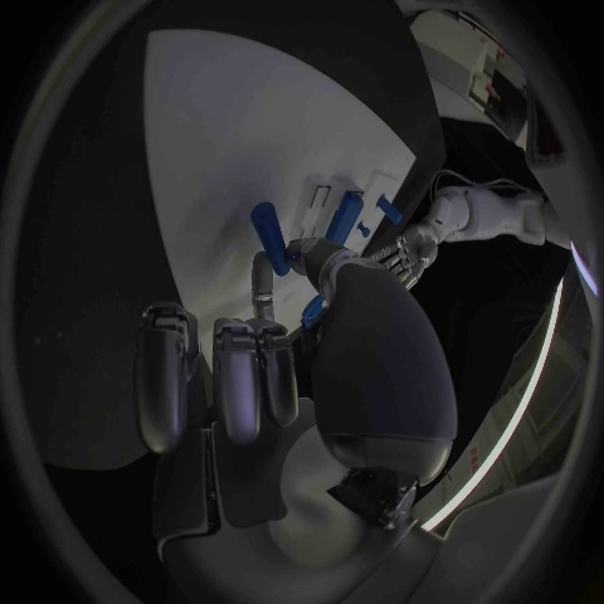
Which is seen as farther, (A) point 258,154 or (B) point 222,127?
(A) point 258,154

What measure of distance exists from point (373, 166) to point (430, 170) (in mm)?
422

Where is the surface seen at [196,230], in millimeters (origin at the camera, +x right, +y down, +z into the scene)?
(-66, -37, 95)

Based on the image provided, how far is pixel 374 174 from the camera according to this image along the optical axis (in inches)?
7.32

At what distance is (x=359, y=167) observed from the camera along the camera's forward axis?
0.525 feet

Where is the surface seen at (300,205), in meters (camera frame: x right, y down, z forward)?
(0.002, -0.070, 0.143)

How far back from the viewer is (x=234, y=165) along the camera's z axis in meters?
0.08

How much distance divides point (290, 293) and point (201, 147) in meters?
0.19

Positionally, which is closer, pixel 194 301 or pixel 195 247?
pixel 195 247

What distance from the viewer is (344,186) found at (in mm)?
143

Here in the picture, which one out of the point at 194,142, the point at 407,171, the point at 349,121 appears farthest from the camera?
the point at 407,171

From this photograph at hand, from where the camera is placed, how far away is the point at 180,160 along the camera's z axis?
0.201 feet

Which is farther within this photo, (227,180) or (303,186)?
(303,186)

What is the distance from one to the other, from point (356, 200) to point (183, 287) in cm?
16.7

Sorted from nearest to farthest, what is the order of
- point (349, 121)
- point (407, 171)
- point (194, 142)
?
point (194, 142)
point (349, 121)
point (407, 171)

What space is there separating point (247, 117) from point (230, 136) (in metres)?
0.01

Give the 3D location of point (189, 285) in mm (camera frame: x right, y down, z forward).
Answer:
(-85, -11, 117)

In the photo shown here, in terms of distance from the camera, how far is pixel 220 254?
12.2 centimetres

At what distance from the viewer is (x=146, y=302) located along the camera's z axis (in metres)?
0.10

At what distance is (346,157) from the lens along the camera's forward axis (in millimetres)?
138

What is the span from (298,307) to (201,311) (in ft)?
0.67

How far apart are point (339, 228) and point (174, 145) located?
0.493ft

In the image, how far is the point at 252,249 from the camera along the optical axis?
14.4 centimetres
